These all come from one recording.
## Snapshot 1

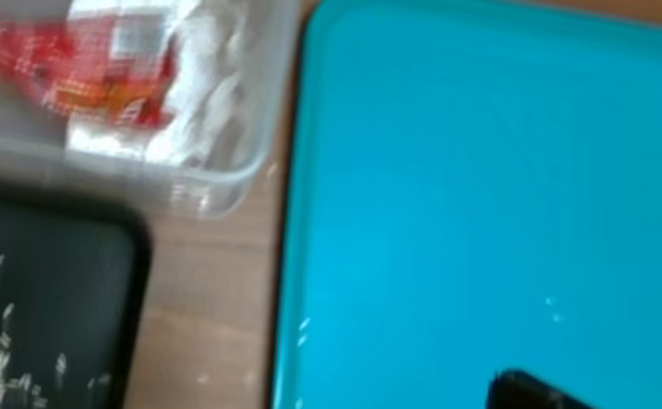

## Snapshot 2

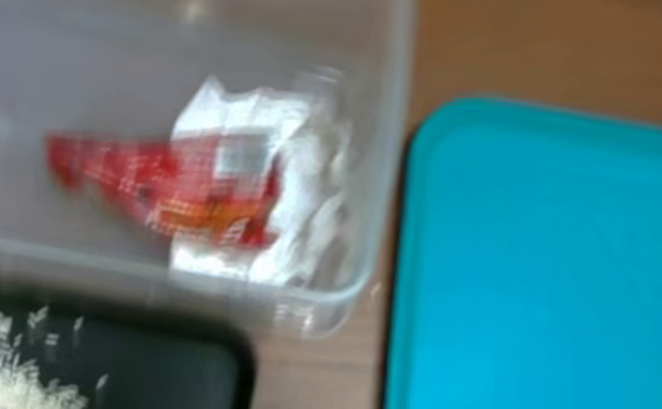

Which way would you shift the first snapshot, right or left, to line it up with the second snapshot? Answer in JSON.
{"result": "right"}
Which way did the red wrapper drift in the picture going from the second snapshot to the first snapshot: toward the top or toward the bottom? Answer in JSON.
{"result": "toward the top"}
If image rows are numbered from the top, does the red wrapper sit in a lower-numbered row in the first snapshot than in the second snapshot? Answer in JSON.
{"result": "yes"}
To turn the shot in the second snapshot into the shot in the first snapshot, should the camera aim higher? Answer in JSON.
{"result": "no"}
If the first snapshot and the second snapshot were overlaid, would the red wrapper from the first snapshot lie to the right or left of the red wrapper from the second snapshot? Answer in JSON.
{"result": "left"}
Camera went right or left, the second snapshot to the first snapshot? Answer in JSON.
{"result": "right"}
